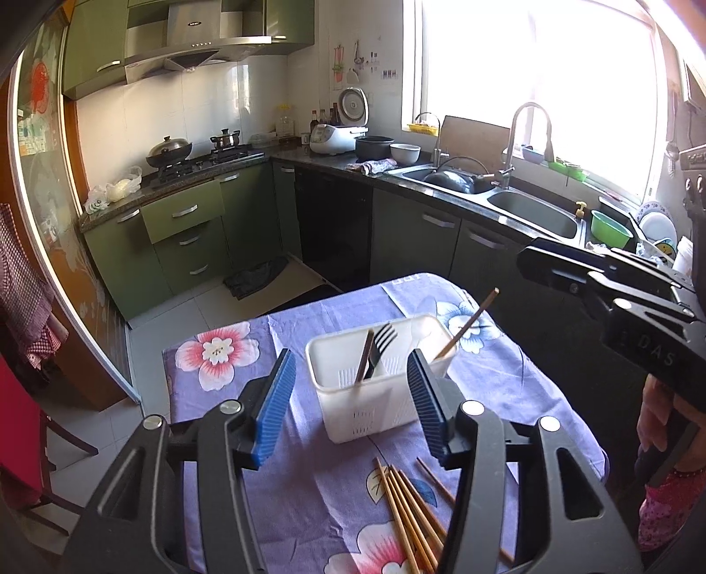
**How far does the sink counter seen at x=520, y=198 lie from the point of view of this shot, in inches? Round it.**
Around 37 in

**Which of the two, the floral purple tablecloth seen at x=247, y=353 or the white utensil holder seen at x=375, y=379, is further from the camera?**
The floral purple tablecloth

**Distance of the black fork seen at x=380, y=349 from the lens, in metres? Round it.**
Around 0.27 m

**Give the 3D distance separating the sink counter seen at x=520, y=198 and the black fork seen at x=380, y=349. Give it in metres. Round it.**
Around 1.07 m

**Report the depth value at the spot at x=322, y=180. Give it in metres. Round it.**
Around 1.27 m

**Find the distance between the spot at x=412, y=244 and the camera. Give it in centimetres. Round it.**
Around 102 cm

